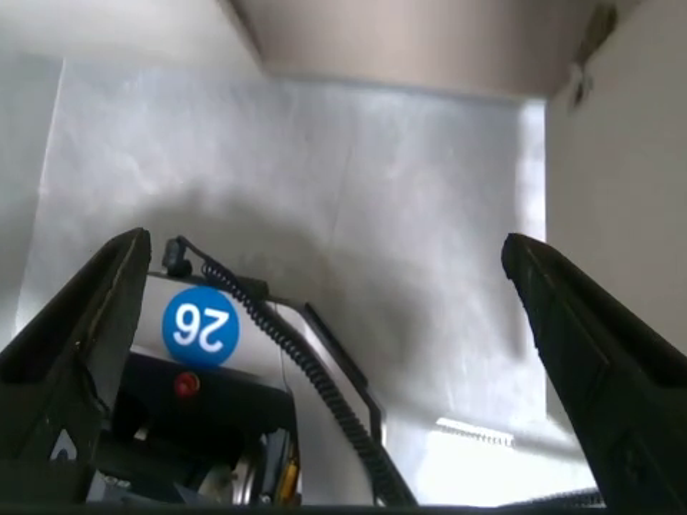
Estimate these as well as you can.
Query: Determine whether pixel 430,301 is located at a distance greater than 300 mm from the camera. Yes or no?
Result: yes
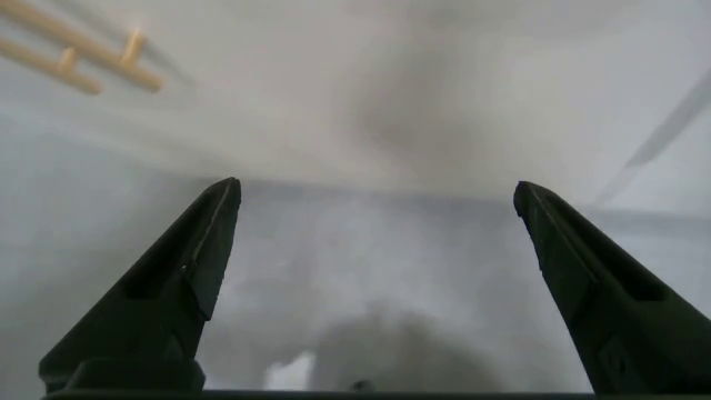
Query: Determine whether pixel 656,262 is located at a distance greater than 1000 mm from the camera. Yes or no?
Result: no
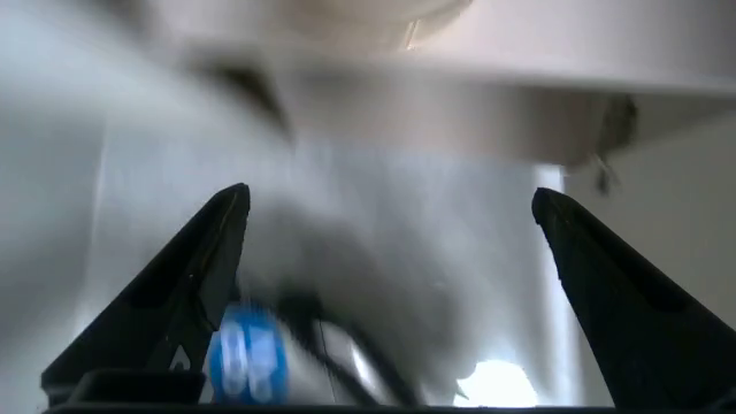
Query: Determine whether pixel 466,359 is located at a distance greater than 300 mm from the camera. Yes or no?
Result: yes
